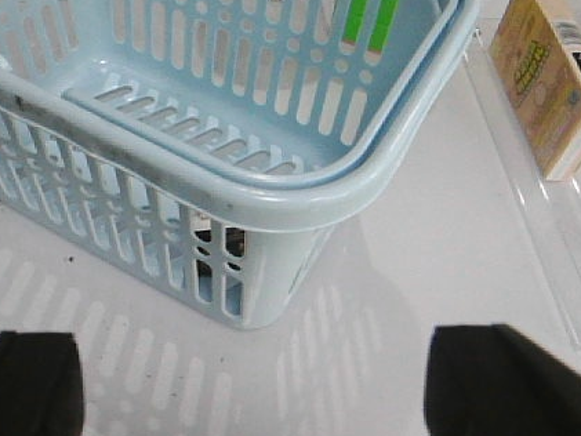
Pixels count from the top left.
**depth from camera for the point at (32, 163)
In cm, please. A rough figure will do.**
Around 39 centimetres

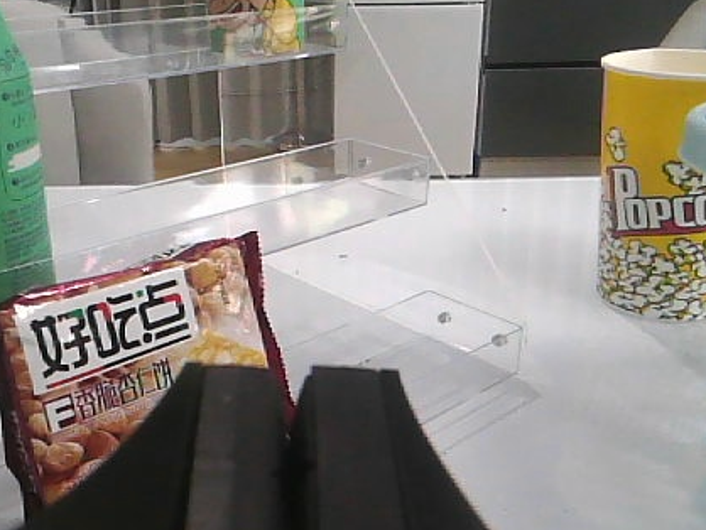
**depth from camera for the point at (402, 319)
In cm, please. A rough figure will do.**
Around 61 centimetres

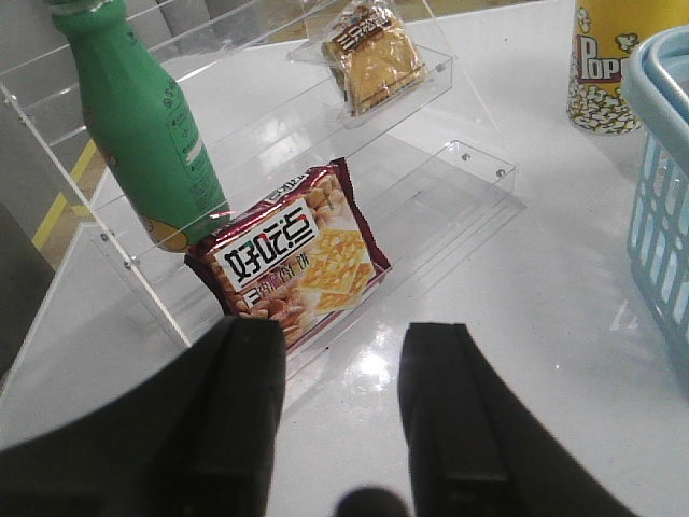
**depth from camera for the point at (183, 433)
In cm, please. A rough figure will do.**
Around 7 centimetres

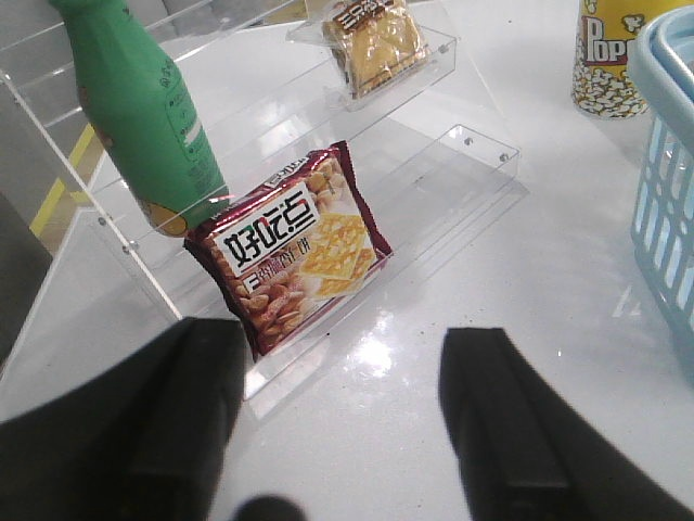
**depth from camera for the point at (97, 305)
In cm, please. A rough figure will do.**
Around 51 centimetres

